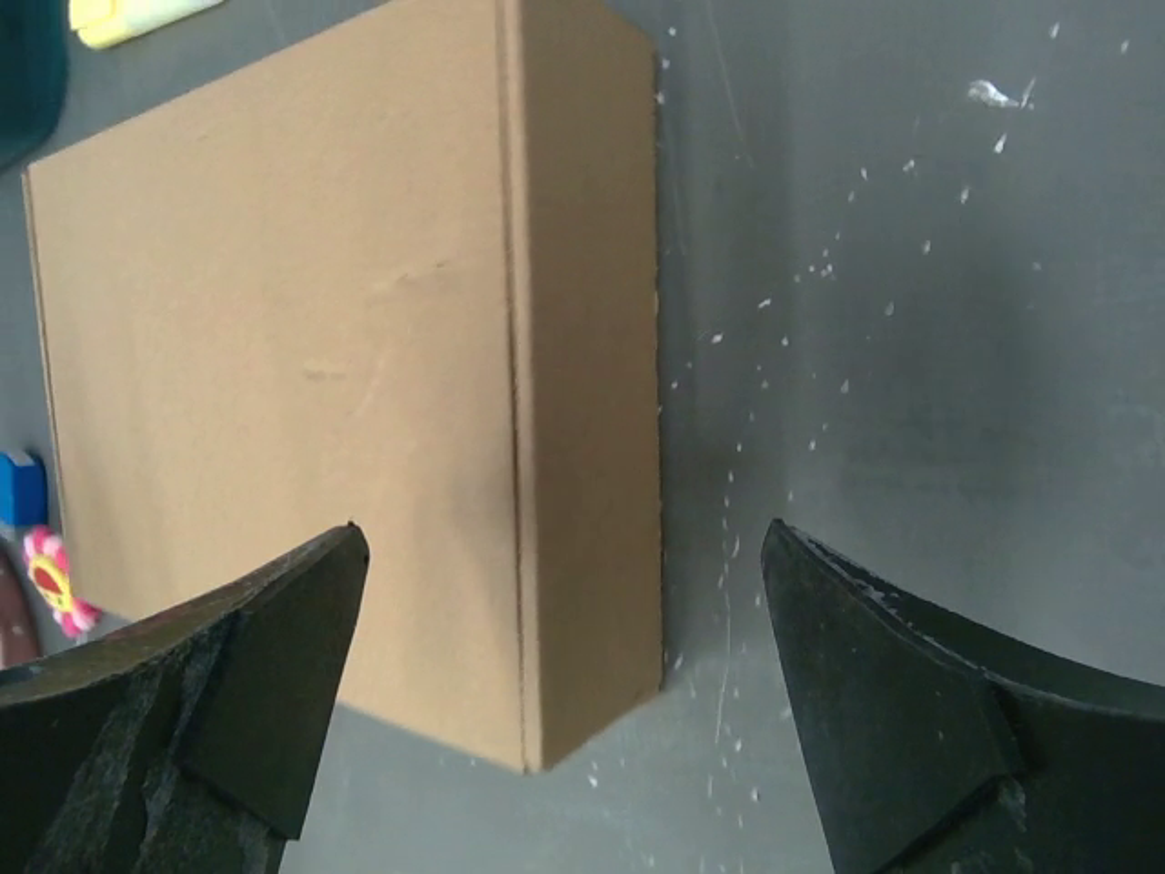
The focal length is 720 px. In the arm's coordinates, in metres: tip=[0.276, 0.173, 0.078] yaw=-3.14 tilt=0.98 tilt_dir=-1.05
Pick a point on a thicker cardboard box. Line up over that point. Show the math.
Thicker cardboard box: at (346, 283)
Going straight down, the gripper lands at: (702, 503)
Offset right in the picture ~ -0.068 m
Offset up in the picture ~ 0.058 m
Picture right, in the arm's axes = (cos(yaw), sin(yaw)) = (cos(-3.14), sin(-3.14)) = (-1.000, -0.002)
Picture up, in the arm's axes = (-sin(yaw), cos(yaw)) = (0.002, -1.000)
Move = offset right * picture right + offset up * picture up = -0.068 * (-1.000, -0.002) + 0.058 * (0.002, -1.000) = (0.068, -0.058) m
New position = tip + move = (0.276, 0.173) + (0.068, -0.058) = (0.344, 0.115) m
Length of the move = sqrt(0.068**2 + (-0.058)**2) = 0.089 m
Lined up already (within 0.02 m)? 0.089 >= 0.02, so no
